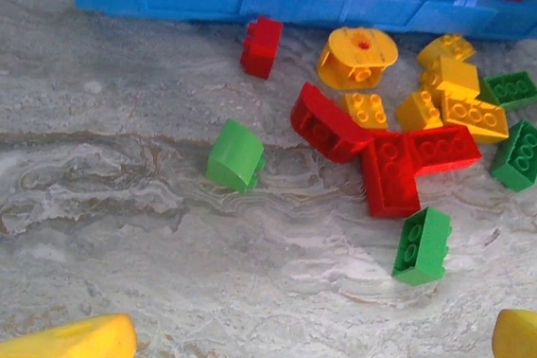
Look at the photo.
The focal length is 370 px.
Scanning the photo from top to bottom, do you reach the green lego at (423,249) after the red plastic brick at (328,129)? yes
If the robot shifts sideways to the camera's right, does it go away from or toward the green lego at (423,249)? toward
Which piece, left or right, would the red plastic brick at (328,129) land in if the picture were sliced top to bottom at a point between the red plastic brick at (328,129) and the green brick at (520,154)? left
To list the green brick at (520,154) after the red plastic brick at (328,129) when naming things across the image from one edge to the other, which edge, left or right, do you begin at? left
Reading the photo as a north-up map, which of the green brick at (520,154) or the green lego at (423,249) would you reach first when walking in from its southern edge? the green lego
